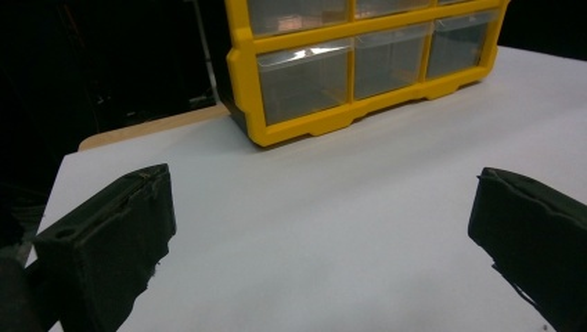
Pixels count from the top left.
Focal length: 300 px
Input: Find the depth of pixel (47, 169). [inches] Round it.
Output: About 45 in
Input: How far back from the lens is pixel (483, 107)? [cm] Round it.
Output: About 40 cm
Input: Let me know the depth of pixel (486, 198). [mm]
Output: About 83 mm
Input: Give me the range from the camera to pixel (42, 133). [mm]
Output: About 1073 mm
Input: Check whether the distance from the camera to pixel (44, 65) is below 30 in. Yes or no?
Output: No
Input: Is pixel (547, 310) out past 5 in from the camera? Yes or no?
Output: No
